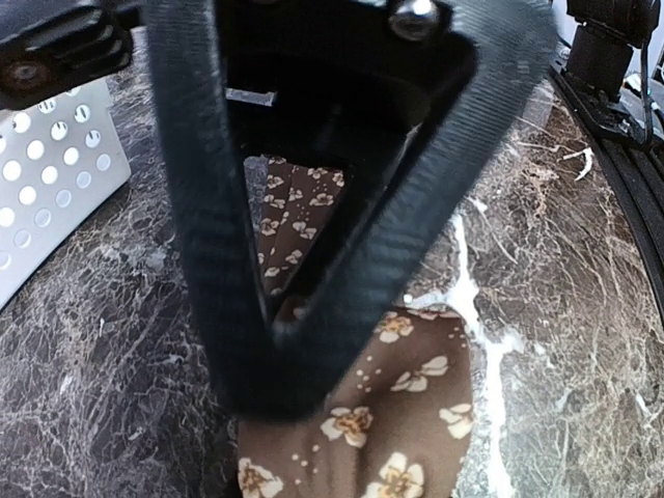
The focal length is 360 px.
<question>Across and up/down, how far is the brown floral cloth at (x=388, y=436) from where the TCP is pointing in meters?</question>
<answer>Right by 0.010 m, up by 0.032 m</answer>
